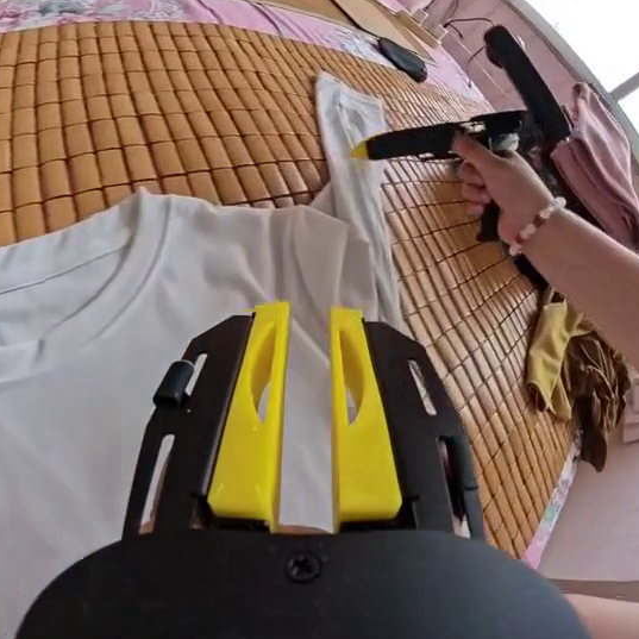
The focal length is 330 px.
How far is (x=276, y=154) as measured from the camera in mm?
353

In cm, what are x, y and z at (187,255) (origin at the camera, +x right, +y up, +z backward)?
(-10.8, 5.2, -25.7)

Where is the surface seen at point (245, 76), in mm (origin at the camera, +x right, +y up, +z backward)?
(-99, 327, -375)

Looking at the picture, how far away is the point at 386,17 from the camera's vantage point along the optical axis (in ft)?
2.777

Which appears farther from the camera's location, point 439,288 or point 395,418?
point 439,288

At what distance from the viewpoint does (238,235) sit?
0.288 metres

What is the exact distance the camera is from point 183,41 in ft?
1.118

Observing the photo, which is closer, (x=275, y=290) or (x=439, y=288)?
(x=275, y=290)

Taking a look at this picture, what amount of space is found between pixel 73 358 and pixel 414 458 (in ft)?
0.723

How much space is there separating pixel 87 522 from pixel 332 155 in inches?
17.49

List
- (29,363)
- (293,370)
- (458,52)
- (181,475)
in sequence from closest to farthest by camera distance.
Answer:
(181,475) → (29,363) → (293,370) → (458,52)

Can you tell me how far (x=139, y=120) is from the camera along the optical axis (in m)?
0.275

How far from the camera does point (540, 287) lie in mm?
620

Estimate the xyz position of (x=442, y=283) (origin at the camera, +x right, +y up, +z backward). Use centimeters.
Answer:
(16.8, 4.8, -44.1)

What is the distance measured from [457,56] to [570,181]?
1010 mm

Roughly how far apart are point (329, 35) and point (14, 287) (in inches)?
29.34

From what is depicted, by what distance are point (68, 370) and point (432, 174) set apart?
1.938ft

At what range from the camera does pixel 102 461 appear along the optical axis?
179 mm

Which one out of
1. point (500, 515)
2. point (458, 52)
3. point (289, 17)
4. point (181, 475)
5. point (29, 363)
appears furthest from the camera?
point (458, 52)

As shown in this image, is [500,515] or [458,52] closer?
[500,515]

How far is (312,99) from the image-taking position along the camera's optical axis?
439 millimetres

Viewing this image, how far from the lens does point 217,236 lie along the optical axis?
27.6 centimetres

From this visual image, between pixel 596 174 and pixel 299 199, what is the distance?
0.527m
